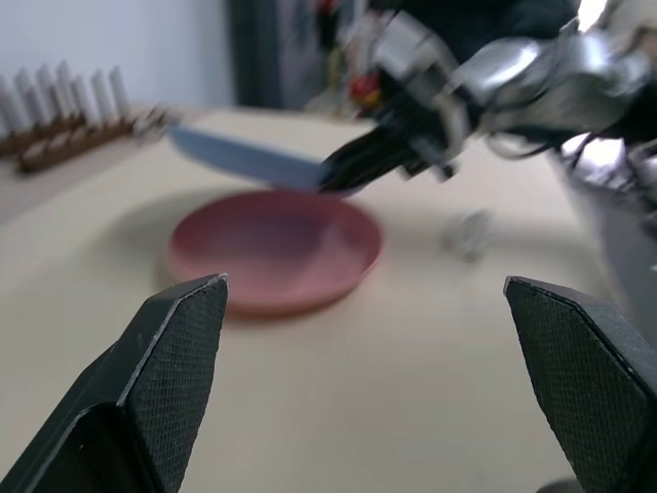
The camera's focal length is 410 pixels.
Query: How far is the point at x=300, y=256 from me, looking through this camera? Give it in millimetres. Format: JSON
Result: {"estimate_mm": 362}
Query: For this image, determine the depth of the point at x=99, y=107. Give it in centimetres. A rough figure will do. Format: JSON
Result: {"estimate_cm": 74}
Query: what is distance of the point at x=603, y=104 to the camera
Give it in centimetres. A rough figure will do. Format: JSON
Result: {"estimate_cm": 33}
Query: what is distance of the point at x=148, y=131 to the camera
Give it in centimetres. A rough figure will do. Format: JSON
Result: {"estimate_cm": 68}
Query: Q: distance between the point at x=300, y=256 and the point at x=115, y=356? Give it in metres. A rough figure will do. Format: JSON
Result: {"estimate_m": 0.30}
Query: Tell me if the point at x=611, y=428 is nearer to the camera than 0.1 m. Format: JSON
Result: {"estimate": true}
